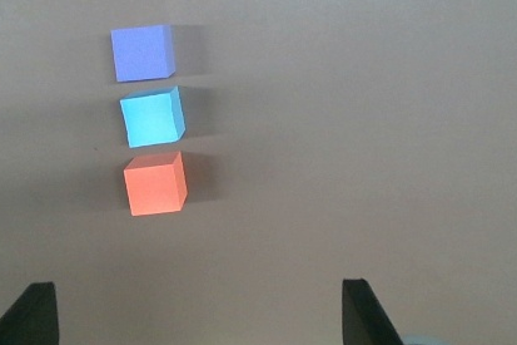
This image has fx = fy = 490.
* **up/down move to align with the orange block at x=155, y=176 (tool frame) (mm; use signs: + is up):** -67
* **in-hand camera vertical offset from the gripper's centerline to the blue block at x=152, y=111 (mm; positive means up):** 14
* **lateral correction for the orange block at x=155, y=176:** left
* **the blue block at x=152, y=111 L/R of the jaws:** left
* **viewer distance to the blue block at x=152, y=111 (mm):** 574
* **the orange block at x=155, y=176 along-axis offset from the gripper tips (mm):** 424
